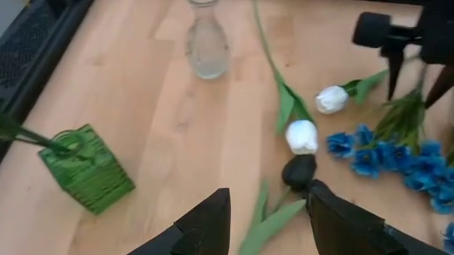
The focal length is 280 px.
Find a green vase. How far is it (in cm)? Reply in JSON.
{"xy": [89, 174], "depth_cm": 25.2}
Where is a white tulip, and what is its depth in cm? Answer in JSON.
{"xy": [300, 132], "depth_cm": 33.0}
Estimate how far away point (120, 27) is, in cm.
46.3
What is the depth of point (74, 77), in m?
0.399
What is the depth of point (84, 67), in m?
0.411
